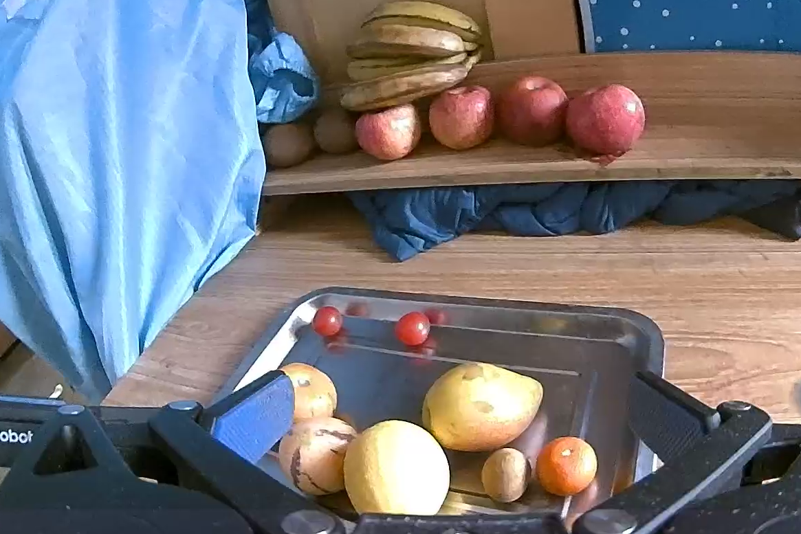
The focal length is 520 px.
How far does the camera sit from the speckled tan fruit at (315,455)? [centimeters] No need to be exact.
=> 27
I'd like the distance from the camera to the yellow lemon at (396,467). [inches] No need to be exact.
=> 9
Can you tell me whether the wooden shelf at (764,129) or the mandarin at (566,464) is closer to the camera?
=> mandarin
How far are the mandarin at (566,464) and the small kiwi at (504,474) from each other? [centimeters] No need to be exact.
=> 3
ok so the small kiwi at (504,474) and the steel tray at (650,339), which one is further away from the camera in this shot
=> steel tray
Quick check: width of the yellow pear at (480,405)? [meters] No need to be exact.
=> 0.06
